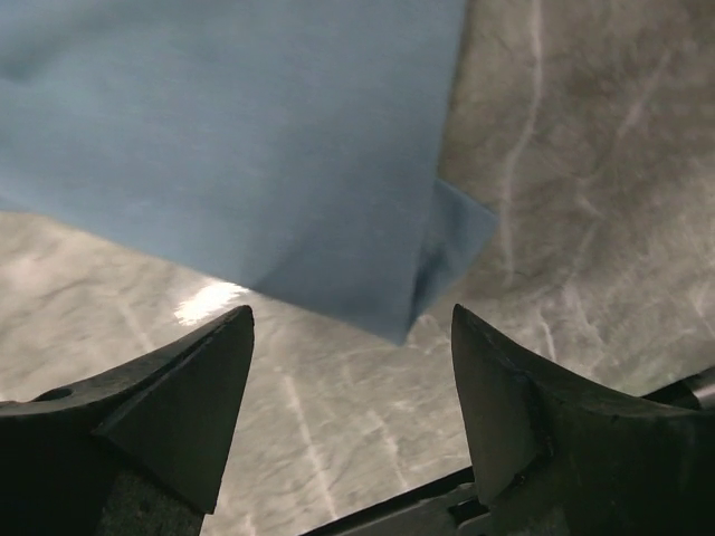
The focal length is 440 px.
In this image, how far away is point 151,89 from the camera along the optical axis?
0.129m

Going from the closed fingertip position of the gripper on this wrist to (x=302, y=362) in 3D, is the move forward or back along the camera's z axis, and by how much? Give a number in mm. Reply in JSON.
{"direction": "forward", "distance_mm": 24}

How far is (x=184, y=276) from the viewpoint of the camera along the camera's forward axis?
0.157 meters

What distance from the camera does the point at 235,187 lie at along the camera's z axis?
0.467ft

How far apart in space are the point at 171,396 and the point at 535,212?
0.119m

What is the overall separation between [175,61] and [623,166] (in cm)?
14.0

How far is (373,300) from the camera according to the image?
0.160 meters

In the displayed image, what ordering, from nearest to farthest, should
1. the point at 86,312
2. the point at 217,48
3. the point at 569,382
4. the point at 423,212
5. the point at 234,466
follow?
the point at 569,382, the point at 217,48, the point at 423,212, the point at 86,312, the point at 234,466

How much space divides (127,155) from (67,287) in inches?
2.34

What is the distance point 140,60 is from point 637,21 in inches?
5.53

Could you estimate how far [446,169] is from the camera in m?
0.139

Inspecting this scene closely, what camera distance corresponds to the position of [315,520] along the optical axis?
216mm

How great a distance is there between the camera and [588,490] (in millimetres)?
60

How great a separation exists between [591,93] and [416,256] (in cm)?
7.2

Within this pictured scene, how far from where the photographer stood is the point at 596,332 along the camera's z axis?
0.165 metres

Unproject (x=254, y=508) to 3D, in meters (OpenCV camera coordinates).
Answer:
(-0.055, 0.119, 0.214)

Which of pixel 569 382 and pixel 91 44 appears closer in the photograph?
pixel 569 382

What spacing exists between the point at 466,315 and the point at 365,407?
2.82 inches

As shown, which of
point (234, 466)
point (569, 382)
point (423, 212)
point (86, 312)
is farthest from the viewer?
point (234, 466)

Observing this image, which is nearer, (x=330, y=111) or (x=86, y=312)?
(x=330, y=111)

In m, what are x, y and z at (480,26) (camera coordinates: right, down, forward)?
(0.032, -0.066, 0.121)

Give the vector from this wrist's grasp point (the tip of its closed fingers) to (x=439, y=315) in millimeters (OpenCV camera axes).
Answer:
(32, 0, 14)

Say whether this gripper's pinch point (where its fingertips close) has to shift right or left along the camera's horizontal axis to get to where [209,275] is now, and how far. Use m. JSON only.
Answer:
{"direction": "left", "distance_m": 0.051}

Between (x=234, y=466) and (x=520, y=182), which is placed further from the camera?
(x=234, y=466)

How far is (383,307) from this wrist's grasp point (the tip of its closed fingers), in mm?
17

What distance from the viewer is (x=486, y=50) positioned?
12.3 cm

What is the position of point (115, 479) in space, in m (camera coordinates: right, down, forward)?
(-0.041, 0.035, 0.071)
